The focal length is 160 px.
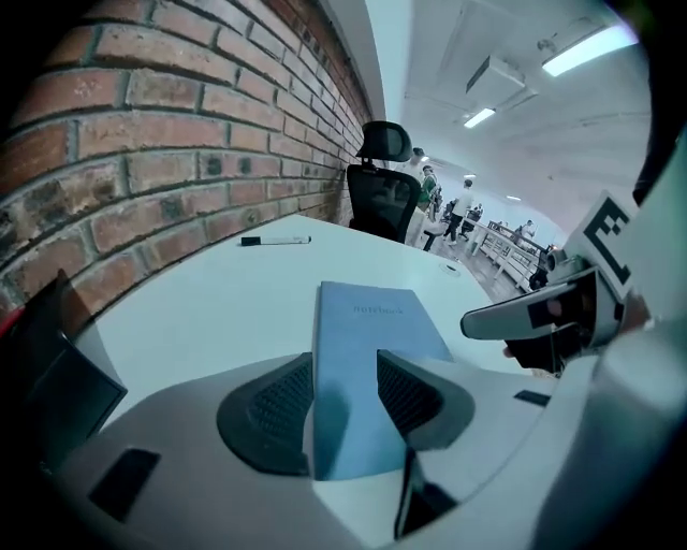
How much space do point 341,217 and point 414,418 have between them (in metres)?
1.230

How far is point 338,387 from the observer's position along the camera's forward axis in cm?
12.0

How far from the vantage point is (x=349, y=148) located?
2.782 ft

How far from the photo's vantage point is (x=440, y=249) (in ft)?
10.513

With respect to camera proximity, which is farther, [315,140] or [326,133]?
[326,133]

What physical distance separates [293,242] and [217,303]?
0.664ft

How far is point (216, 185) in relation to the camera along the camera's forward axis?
0.228 meters

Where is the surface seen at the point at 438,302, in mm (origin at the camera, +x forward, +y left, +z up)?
(261, -161, -51)

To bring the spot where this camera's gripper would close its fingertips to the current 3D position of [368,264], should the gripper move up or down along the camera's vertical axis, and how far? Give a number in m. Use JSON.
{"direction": "up", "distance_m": 0.071}

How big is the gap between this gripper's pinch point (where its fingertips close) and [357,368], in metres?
0.046

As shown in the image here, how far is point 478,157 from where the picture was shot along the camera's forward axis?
10.755 ft

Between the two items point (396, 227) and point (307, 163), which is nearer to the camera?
point (307, 163)

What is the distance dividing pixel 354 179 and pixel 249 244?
0.786 meters

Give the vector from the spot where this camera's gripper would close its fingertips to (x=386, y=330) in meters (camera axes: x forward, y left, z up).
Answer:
(0.075, -0.040, -0.015)

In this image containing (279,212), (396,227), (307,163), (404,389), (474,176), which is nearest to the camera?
(404,389)

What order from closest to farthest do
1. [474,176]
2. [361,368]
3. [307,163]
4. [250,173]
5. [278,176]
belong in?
[361,368] → [250,173] → [278,176] → [307,163] → [474,176]

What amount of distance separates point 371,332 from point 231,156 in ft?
1.270

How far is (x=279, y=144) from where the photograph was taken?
0.339 metres

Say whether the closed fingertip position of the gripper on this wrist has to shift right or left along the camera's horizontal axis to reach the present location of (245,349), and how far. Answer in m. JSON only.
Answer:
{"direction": "left", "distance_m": 0.103}

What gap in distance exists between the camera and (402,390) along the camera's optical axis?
8.4 centimetres

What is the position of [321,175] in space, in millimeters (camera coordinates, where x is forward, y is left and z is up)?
(642, 109, 429)

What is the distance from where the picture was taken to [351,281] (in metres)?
0.258

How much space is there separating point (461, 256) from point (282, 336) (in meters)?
4.095

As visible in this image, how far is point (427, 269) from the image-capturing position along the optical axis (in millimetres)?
373

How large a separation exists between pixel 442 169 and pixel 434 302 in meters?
5.421

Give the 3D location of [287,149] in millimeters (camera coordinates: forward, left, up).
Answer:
(374, 166, 346)

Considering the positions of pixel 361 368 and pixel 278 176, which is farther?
pixel 278 176
